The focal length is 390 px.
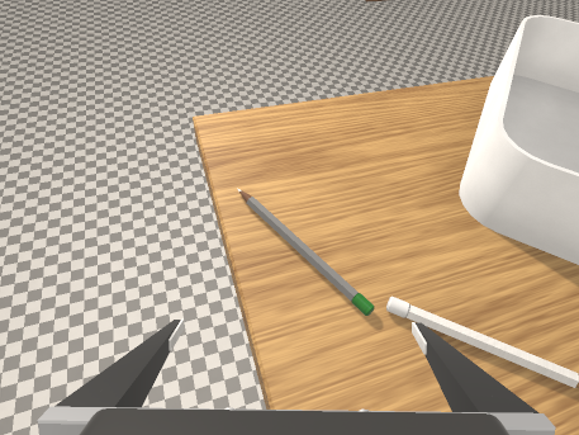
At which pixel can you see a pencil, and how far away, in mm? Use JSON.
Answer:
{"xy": [311, 255], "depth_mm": 261}

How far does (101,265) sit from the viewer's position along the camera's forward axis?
1.30 metres

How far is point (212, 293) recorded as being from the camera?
126.5cm

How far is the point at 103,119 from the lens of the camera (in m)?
1.76

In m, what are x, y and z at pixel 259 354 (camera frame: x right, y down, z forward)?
(-0.017, 0.077, 0.227)

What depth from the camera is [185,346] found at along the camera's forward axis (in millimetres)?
1157

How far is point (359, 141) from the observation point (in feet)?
1.15

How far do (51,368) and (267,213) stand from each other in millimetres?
1112

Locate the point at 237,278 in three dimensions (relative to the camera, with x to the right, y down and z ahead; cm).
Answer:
(-3.4, 3.9, 25.7)

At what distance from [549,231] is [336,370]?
18.0 cm

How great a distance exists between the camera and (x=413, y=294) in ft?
0.84

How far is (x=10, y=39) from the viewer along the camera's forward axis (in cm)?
213.7

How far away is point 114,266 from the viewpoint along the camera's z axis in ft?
4.28
